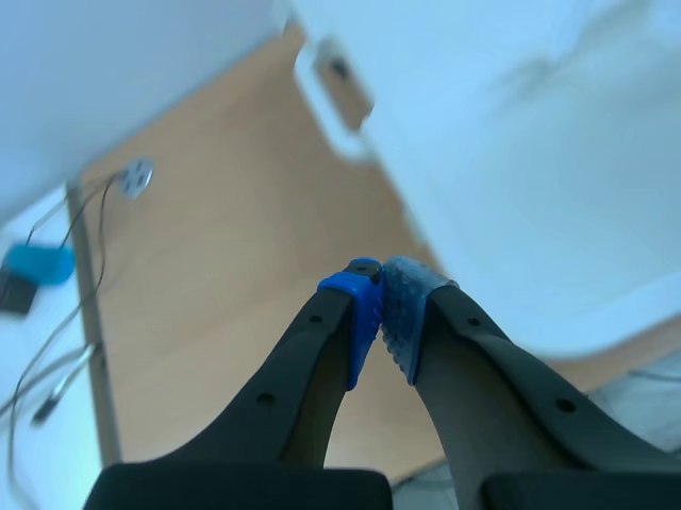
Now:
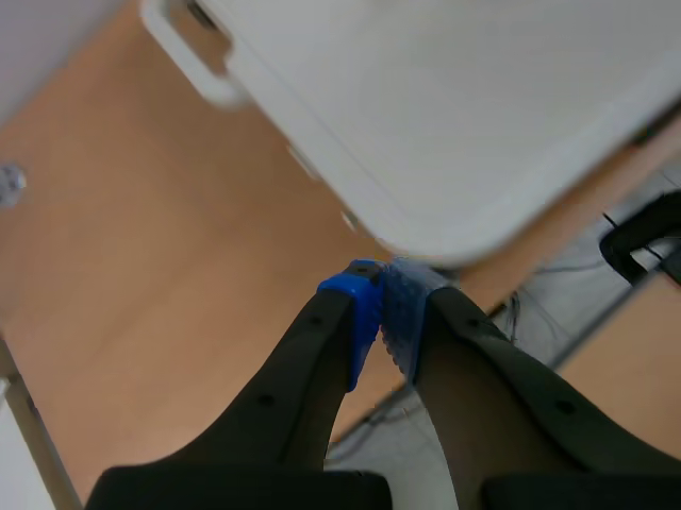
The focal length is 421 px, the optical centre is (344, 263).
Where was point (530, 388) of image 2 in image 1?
on the gripper
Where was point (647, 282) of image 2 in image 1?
out of view
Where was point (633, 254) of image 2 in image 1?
out of view
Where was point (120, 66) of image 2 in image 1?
[255, 95]
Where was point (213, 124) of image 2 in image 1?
[324, 162]
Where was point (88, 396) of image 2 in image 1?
[155, 382]
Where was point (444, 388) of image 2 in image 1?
on the gripper
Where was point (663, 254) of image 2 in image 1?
out of view
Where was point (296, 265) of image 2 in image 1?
hidden
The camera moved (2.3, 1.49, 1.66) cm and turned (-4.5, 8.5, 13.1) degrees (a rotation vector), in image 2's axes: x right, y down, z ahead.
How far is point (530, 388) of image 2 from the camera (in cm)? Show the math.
Match in image 1: it moves with the camera, so can't triangulate
Depth ≈ 7.1 cm
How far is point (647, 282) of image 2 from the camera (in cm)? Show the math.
Match in image 1: out of view, so can't triangulate
Depth ≈ 38.7 cm
